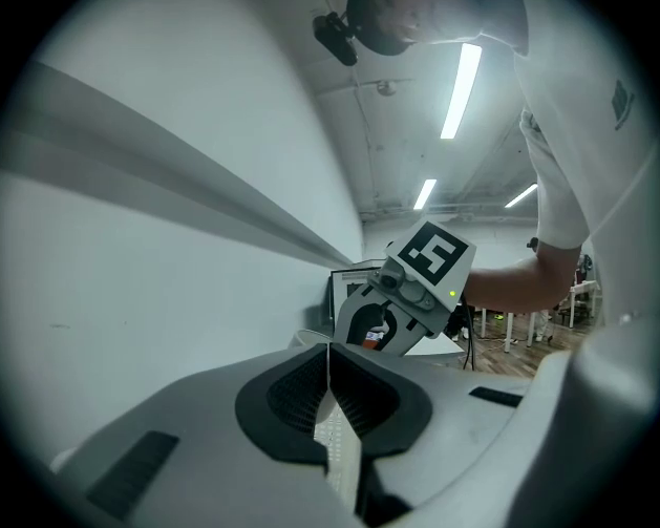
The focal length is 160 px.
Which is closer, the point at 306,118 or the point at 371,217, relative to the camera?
the point at 306,118

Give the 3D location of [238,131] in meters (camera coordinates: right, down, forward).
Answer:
(-0.309, -0.447, 0.398)

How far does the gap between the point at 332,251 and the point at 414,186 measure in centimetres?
301.7

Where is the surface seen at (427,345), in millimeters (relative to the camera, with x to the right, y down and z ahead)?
(580, 489, 794)

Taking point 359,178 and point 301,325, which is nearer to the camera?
point 301,325

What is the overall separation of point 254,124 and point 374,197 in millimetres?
3460

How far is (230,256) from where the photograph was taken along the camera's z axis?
1.875 feet

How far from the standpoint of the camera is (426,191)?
2616mm

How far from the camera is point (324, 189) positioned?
1.289 m

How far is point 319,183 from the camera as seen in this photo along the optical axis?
1.174m

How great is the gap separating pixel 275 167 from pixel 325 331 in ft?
3.839

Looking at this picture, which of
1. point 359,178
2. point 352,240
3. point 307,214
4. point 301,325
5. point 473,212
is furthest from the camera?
point 473,212

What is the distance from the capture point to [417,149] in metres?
2.161

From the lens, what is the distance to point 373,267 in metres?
0.965

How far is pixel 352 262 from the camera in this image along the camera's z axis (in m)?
2.470

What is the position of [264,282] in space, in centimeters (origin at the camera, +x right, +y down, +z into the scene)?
(-32.9, 9.6, 76.5)

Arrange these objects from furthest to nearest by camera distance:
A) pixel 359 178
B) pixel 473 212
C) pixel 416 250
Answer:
pixel 473 212 > pixel 359 178 > pixel 416 250

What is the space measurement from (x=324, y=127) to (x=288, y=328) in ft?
6.650

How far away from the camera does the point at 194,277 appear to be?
1.398 feet

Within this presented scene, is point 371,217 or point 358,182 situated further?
point 371,217

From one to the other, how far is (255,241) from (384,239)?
444.4 centimetres

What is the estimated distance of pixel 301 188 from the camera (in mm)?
855

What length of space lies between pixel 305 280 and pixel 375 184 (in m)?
2.777
